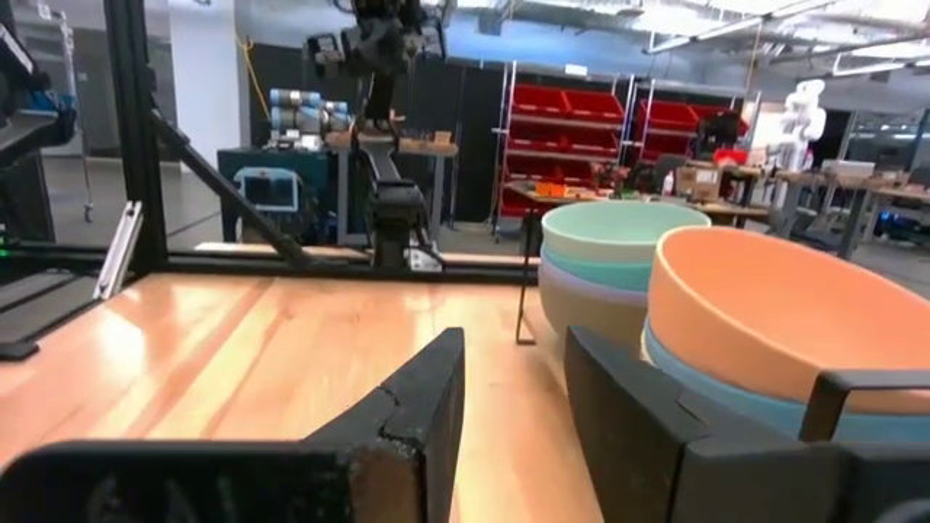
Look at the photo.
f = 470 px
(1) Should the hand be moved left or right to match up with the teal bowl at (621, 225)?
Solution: Right
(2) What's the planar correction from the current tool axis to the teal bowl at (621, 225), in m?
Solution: 0.150 m right, 0.079 m down
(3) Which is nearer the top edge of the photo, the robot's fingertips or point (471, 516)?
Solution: The robot's fingertips
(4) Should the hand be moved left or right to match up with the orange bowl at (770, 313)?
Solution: Right
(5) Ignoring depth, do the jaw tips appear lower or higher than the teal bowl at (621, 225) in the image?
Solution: Lower
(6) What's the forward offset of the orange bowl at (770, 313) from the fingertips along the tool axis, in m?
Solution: 0.158 m
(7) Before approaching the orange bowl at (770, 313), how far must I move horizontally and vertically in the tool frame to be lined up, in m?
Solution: 0.172 m right, 0.070 m down
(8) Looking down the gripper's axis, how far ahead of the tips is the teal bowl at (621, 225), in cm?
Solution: 38.2 cm
